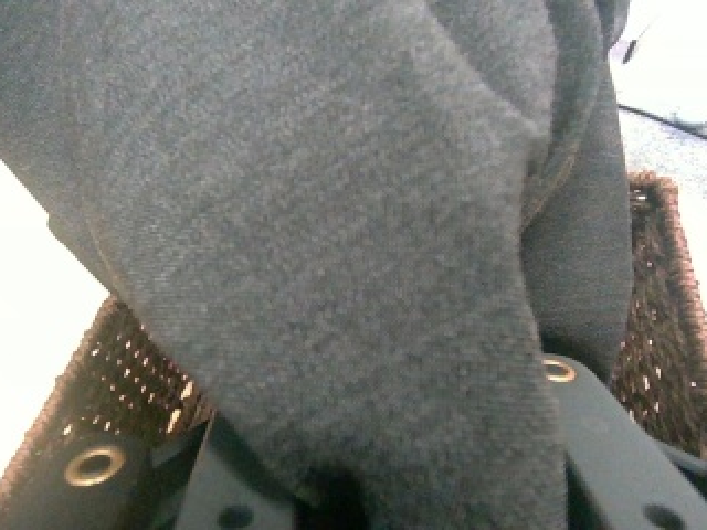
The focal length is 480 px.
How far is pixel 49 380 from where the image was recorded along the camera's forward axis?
335 millimetres

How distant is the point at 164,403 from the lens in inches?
10.98

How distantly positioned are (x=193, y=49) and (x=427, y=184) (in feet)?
0.115

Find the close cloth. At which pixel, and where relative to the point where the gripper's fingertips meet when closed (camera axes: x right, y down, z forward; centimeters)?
(334, 221), offset (-0.7, -1.2, -5.5)

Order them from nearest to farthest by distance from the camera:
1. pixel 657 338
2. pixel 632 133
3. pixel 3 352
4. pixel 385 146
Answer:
pixel 385 146, pixel 657 338, pixel 3 352, pixel 632 133

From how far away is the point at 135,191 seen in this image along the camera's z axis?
6.4cm

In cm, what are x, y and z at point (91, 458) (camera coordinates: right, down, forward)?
(-3.7, 2.7, 6.6)

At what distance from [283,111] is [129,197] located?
0.97 inches

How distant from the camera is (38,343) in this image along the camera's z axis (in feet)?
1.163

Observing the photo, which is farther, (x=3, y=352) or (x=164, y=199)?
(x=3, y=352)

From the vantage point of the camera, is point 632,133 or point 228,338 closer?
point 228,338

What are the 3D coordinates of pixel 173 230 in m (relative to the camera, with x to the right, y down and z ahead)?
(-0.023, -0.004, 0.062)

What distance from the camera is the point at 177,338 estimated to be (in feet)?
0.203

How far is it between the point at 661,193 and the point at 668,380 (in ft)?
0.292

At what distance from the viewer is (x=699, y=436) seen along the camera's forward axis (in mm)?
182

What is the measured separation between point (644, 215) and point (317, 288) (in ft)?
0.784

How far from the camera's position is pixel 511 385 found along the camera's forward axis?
0.185 feet

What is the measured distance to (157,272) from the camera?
6.3cm
